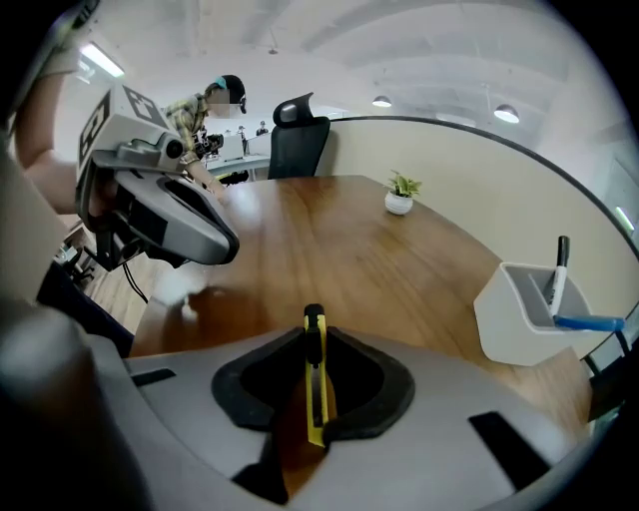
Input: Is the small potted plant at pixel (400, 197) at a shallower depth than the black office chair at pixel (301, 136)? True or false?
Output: true
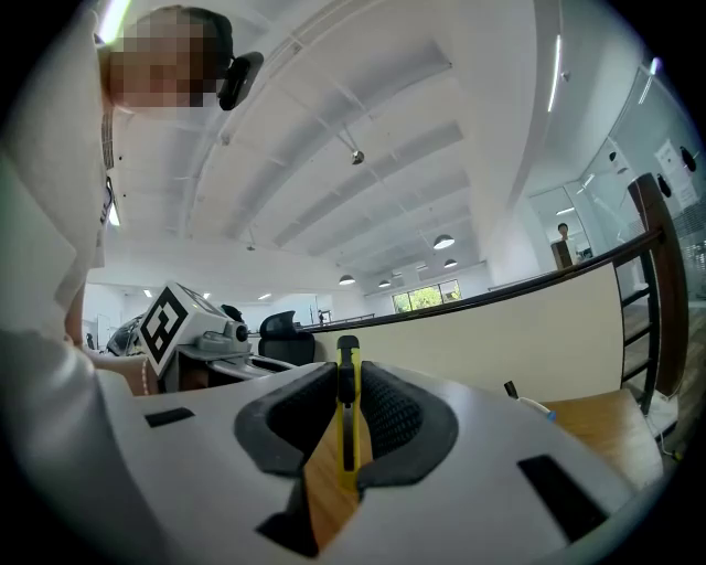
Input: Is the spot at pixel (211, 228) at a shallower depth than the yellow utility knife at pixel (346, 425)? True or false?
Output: false
